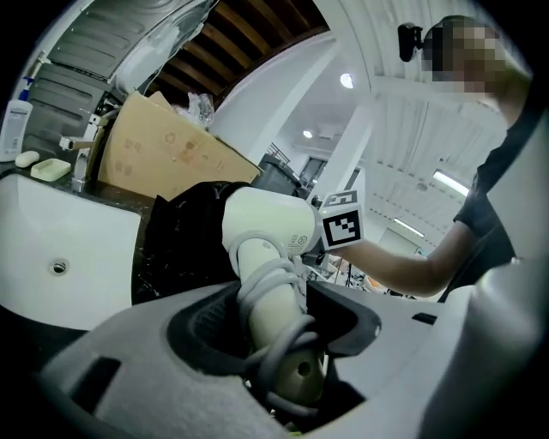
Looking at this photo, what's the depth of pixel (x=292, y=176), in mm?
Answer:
1112 millimeters.
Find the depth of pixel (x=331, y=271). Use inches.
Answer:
35.9 inches.
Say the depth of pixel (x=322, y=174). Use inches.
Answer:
52.6 inches.
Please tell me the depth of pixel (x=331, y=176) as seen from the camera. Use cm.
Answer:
126.8 centimeters.
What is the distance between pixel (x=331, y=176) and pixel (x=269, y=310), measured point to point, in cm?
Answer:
143.5 centimeters.
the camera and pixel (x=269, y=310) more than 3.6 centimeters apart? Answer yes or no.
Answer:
Yes.
